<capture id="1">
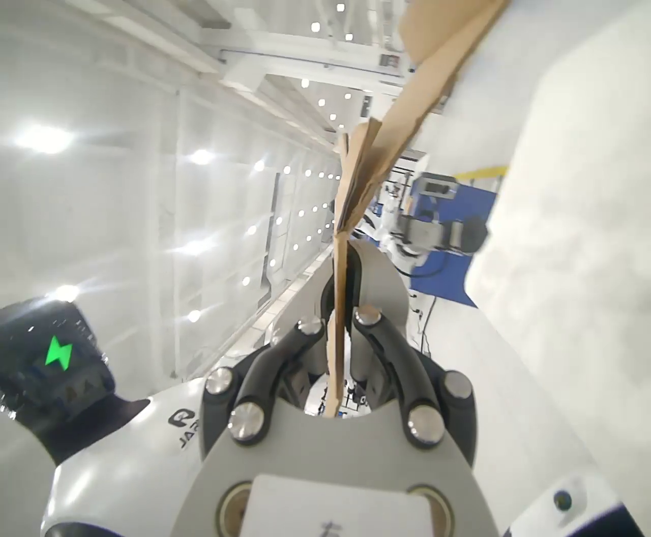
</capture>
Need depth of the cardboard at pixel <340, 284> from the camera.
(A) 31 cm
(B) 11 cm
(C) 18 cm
B
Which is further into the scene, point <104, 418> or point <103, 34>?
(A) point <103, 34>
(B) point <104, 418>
A
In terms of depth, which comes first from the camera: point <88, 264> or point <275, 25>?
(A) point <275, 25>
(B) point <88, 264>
B
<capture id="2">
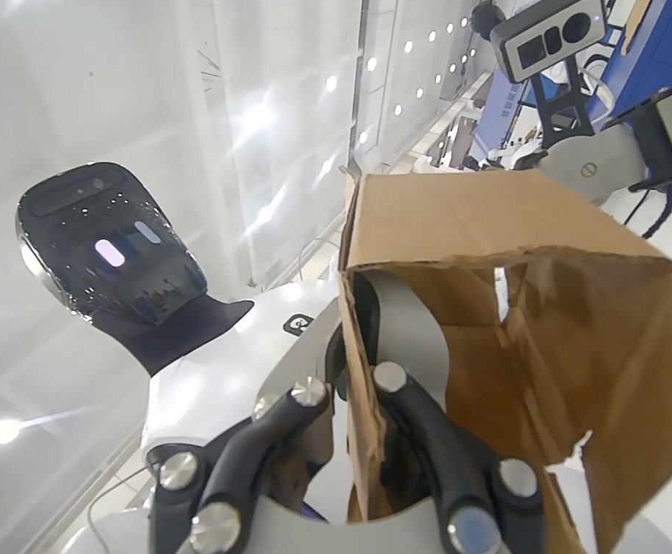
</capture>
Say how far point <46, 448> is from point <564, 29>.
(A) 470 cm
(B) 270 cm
A
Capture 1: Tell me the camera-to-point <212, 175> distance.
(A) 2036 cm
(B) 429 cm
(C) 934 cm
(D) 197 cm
B
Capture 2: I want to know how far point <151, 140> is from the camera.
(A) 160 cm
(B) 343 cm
B
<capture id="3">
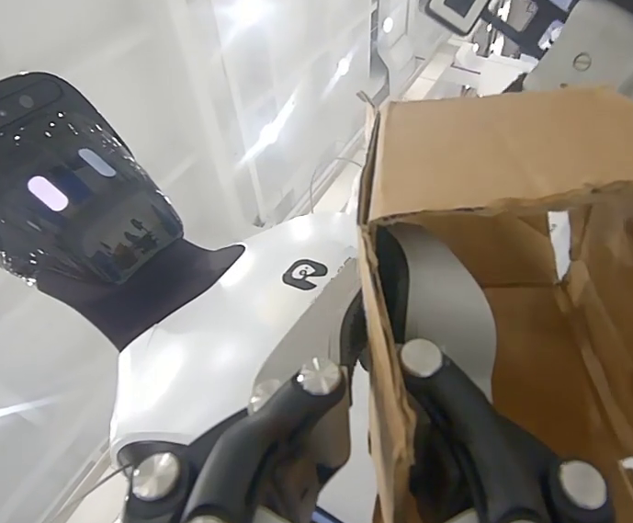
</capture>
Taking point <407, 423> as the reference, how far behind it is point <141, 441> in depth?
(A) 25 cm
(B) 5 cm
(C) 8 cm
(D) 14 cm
A
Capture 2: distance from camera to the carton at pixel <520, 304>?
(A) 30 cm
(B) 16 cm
B
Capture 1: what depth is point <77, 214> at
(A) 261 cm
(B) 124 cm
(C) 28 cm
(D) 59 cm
A
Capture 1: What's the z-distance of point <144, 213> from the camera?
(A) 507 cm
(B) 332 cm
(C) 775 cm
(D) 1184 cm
B
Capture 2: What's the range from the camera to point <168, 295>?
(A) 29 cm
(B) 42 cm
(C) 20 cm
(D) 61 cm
B
